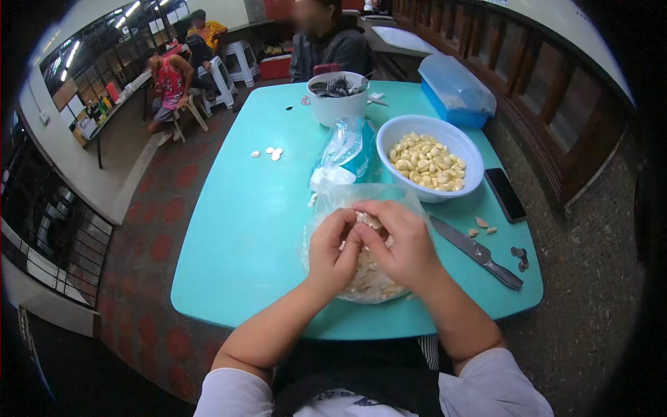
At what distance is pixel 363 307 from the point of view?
335 mm

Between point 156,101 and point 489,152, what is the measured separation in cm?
282.8

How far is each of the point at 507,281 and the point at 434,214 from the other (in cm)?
24.3

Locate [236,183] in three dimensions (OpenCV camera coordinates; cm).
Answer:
(-23.3, -8.1, 51.6)

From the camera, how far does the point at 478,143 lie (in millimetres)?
536

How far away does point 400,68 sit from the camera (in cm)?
130.0

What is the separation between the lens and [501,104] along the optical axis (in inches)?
17.15

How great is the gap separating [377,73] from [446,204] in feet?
6.537

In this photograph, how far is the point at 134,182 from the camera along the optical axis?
64.53 inches

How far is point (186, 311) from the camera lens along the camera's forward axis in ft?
1.152

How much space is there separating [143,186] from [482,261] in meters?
2.564

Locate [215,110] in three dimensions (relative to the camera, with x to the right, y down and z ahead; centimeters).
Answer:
(-134.0, -126.2, 210.9)

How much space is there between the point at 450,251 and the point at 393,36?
40.31 inches

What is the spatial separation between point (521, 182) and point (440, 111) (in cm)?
36.5

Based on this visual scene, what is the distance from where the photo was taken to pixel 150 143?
1813 mm

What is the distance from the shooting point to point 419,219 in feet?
0.745

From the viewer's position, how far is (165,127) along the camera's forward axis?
5.677 feet

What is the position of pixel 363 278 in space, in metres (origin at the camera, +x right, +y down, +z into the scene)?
(0.056, 0.096, 0.308)
